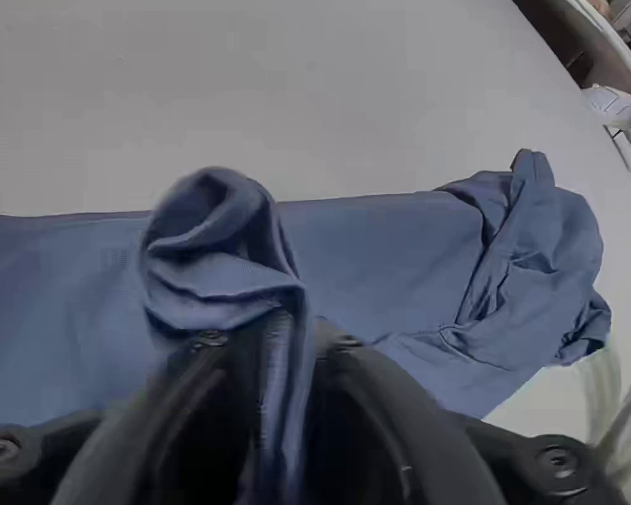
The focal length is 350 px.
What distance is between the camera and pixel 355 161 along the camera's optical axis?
21.1 centimetres

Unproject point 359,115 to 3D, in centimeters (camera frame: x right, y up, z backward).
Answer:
(3.1, 9.3, -22.9)

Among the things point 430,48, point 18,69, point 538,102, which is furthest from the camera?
point 538,102

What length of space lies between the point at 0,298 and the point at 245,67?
19.3 cm

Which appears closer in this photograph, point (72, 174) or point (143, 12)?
point (72, 174)

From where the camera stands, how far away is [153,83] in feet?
0.566

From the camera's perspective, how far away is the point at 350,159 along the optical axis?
0.209 metres

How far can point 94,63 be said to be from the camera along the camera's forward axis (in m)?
0.160

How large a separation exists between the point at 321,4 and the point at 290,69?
114 millimetres

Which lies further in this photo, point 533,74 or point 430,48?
point 533,74

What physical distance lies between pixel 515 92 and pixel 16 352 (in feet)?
1.668

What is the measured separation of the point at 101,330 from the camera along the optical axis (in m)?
0.115

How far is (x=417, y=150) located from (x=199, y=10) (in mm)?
193

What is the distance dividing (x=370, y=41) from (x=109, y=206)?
0.258 metres

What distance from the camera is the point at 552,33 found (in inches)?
46.69

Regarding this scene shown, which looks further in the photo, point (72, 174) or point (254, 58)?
point (254, 58)

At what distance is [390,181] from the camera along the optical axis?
8.57 inches

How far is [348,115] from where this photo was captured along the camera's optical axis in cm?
22.5

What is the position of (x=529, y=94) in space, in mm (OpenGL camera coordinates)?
(300, 197, -395)

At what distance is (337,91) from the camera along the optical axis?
230mm

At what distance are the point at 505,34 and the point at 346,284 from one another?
1.863 feet

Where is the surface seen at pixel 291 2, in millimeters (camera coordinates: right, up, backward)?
(-18, 214, -252)

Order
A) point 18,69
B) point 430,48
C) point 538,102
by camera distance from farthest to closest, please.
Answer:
1. point 538,102
2. point 430,48
3. point 18,69
